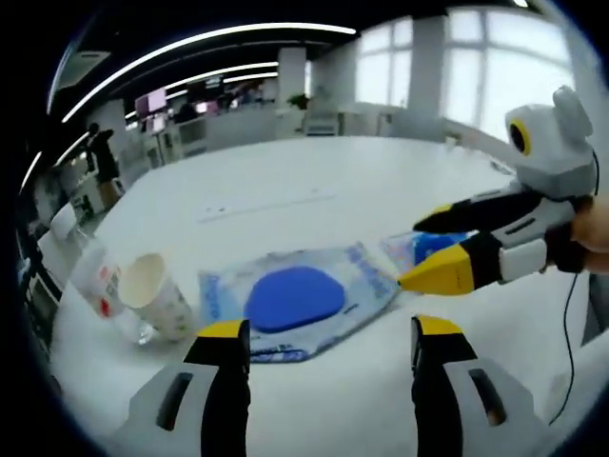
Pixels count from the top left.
(1) What's the camera's distance to the spot at x=224, y=133? [mm]
Solution: 1007
(2) Could you figure out which of the spot at x=365, y=115 and the spot at x=273, y=166 is farther away?
Solution: spot at x=365, y=115
(3) Which is further into the scene, the spot at x=393, y=70 or the spot at x=314, y=209?
Solution: spot at x=393, y=70
(4) What is the distance between the spot at x=314, y=209 and the spot at x=283, y=160, measured point to point? [mm]
Solution: 324
(5) At what distance from the camera does the spot at x=283, y=160 appear? [mm]
Solution: 608
(6) Checking: how far is the spot at x=420, y=109 from my camera right now? [mm]
Solution: 2174
